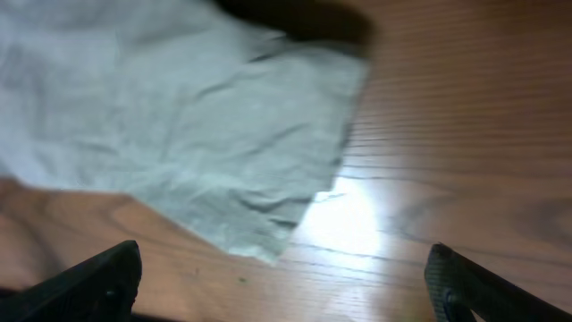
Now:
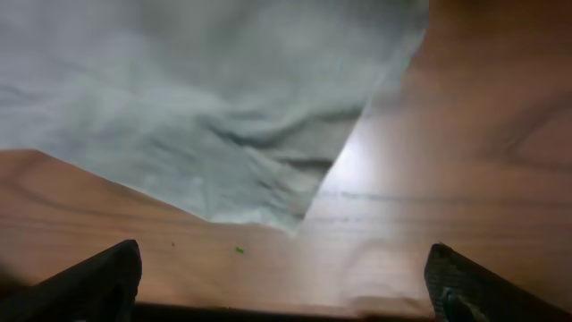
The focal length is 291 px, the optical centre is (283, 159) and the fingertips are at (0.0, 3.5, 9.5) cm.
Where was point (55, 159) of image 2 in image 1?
[139, 201]
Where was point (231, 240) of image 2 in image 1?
[237, 271]
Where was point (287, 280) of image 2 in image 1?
[272, 307]
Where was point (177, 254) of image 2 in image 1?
[198, 278]
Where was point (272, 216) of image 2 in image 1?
[263, 252]
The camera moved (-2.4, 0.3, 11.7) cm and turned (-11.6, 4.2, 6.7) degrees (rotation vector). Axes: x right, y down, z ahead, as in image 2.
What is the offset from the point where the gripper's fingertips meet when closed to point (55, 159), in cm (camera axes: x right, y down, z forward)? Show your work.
Same point in image 1: (139, 201)
Lens distortion: small
With the camera's turn undone = (139, 201) rotated by (11.6, -4.2, -6.7) degrees = (116, 161)
Disparity in x = 116 − 55 = 61 px
Pixels from centre = 116 − 283 = -167 px
Depth = (focal length × move right − pixels from centre × move ahead) ÷ disparity = (291 × (-2.4) − (-167) × 11.7) ÷ 61 = (-698.4 − (-1953.9)) ÷ 61 = 1255.5 ÷ 61 = 20.6 cm
Right of the camera = (x − centre x) × depth ÷ focal length = (55 − 283) × 20.6 ÷ 291 = -16.1 cm
Down from the camera = (y − centre y) × depth ÷ focal length = (159 − 159) × 20.6 ÷ 291 = 0.0 cm
From the fingertips = (right, down, depth) − fingertips = (-16.1, 0.0, 20.6) − (0.0, 3.5, 9.5) = (-16.1, -3.5, 11.1) cm
If I closed now, would that point be between the fingertips? no
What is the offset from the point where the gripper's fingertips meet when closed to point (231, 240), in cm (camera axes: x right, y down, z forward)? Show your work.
Same point in image 1: (237, 271)
Lens distortion: small
With the camera's turn undone = (237, 271) rotated by (11.6, -4.2, -6.7) degrees = (228, 214)
Disparity in y = 214 − 240 = -26 px
Pixels from centre = 214 − 159 = 55 px
Depth = (focal length × move down − pixels from centre × move ahead) ÷ disparity = (291 × 0.3 − 55 × 11.7) ÷ (-26) = (87.3 − 643.5) ÷ (-26) = -556.2 ÷ (-26) = 21.4 cm
Right of the camera = (x − centre x) × depth ÷ focal length = (231 − 283) × 21.4 ÷ 291 = -3.8 cm
Down from the camera = (y − centre y) × depth ÷ focal length = (240 − 159) × 21.4 ÷ 291 = 6.0 cm
From the fingertips = (right, down, depth) − fingertips = (-3.8, 6.0, 21.4) − (0.0, 3.5, 9.5) = (-3.8, 2.5, 11.9) cm
If I closed now, would that point be between the fingertips? no
